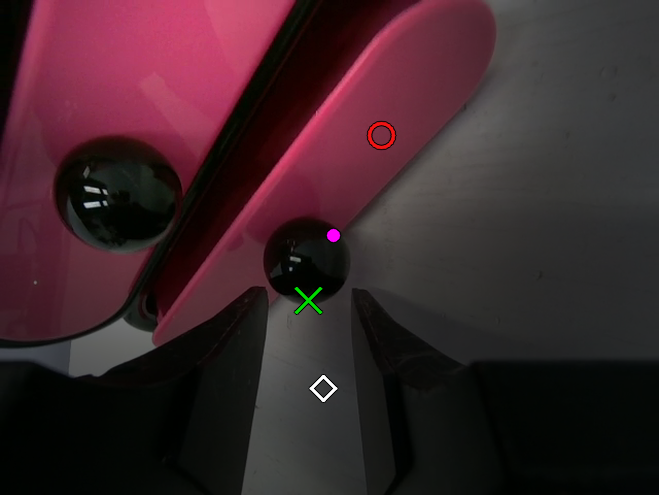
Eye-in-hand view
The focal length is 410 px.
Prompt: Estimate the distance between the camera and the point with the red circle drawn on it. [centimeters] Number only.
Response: 12

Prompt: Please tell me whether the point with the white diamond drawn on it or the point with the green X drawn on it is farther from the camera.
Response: point with the white diamond drawn on it

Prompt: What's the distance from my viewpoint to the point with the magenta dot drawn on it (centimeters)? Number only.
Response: 13

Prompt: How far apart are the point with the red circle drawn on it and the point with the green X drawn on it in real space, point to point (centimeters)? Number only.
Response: 6

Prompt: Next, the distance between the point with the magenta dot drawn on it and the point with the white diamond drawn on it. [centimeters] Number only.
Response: 8

